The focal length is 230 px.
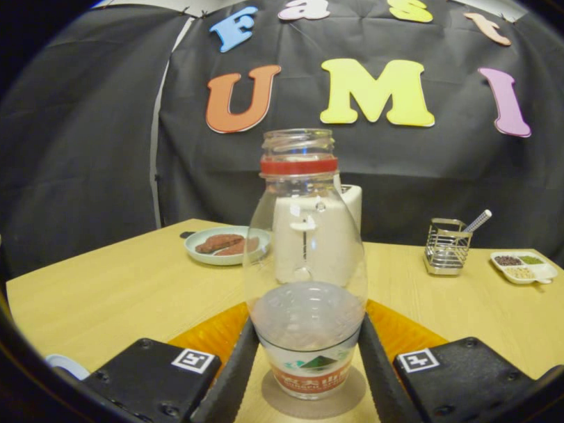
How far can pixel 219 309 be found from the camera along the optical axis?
26.4 cm

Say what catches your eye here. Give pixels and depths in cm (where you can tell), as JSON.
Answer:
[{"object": "white toaster", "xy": [343, 234], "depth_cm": 9.2}, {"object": "pale wooden table", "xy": [134, 289], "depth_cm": 30.1}, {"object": "orange coaster", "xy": [211, 334], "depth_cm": 9.6}, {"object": "clear plastic bottle", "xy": [305, 268]}]

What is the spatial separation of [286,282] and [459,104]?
2.321 feet

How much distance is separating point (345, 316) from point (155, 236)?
586mm

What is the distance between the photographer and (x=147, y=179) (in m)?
0.90

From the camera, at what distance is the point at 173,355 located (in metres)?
0.07

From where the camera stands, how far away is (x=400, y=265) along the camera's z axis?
0.34 meters

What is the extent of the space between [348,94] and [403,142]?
0.23 meters

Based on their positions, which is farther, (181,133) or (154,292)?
(181,133)

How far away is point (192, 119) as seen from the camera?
0.82 metres

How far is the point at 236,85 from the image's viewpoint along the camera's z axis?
28.61 inches

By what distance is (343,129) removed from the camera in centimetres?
58.2

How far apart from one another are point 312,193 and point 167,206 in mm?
996

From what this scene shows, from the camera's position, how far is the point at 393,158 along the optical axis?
1.743 ft

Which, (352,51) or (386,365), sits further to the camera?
(352,51)

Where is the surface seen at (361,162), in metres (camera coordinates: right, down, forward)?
(0.210, -0.152, 0.569)

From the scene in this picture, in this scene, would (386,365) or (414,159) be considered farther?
(414,159)

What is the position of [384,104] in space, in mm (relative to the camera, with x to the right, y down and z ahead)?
(278, -347, 525)
